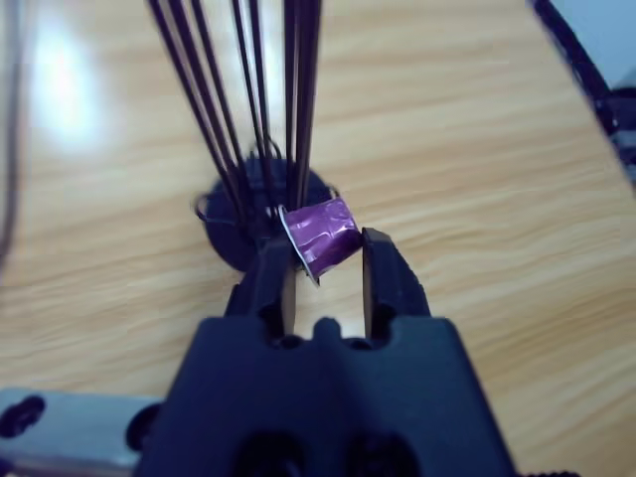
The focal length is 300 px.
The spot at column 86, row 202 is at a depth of 241 millimetres.
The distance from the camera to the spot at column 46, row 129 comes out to 252 millimetres.
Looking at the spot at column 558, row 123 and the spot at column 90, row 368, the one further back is the spot at column 558, row 123.
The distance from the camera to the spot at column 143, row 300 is 228 millimetres.
